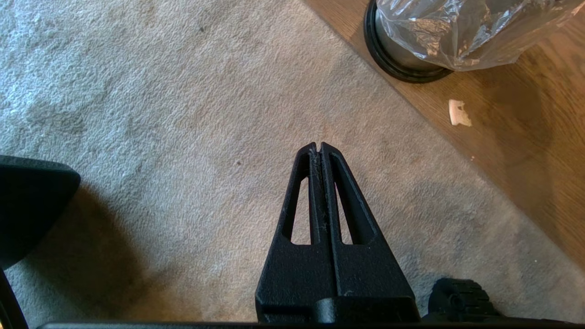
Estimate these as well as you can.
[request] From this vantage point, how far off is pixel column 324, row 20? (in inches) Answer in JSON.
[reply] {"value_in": 24.2}
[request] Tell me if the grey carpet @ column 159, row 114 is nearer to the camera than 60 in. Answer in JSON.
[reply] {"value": true}
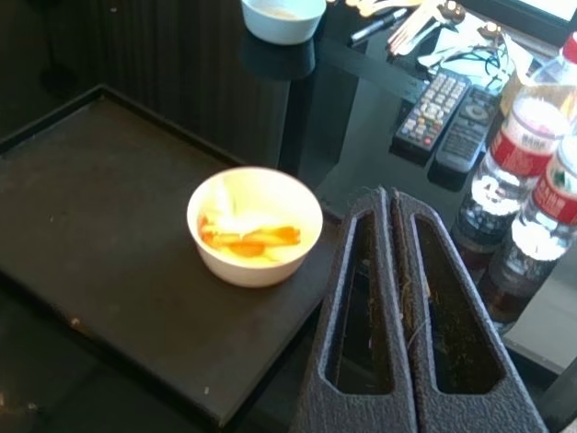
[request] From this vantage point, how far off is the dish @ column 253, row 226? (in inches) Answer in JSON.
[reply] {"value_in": 22.6}
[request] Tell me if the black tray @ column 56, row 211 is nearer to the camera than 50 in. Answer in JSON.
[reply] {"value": true}
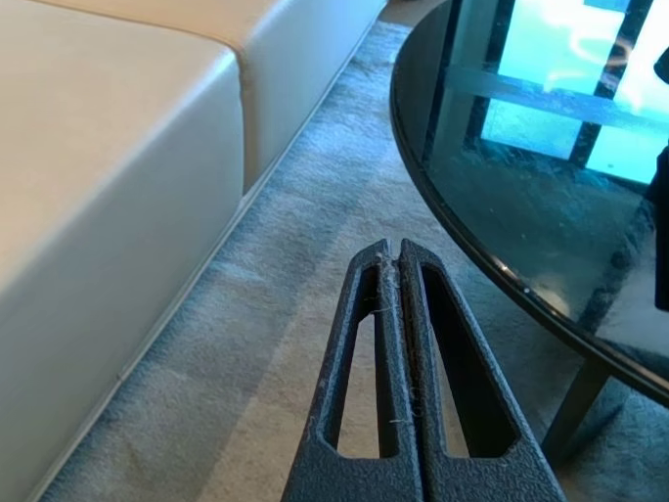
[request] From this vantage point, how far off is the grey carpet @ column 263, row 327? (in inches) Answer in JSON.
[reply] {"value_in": 42.1}
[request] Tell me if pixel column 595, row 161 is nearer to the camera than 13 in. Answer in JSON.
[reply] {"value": false}
